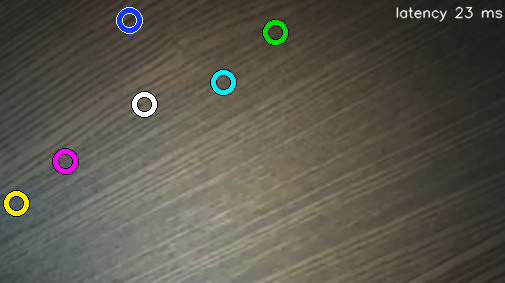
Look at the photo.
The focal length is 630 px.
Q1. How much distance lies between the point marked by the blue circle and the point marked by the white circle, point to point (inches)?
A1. 1.3

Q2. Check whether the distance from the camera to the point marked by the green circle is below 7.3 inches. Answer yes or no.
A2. No.

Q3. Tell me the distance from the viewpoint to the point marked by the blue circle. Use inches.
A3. 9.8

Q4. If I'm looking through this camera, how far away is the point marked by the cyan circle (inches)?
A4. 10.0

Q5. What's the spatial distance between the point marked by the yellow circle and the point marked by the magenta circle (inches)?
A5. 1.1

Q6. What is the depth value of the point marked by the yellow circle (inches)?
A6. 10.4

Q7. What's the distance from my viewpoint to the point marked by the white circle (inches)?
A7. 10.0

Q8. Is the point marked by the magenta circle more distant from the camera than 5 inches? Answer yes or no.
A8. Yes.

